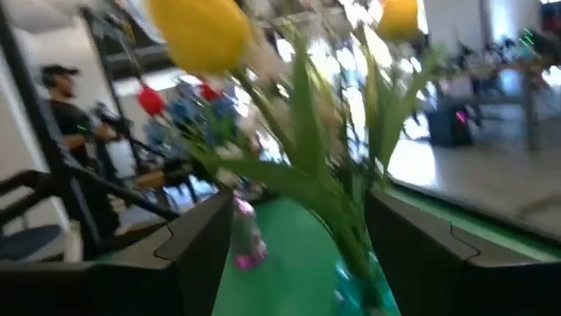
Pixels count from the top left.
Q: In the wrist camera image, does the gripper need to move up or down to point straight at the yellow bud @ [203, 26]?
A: up
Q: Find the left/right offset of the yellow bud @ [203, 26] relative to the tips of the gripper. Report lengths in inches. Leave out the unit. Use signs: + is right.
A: -1.5
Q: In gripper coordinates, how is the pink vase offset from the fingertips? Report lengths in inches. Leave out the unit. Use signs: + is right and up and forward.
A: -2.6, -10.6, 12.3
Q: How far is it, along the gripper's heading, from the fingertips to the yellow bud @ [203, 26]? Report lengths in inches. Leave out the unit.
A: 0.8
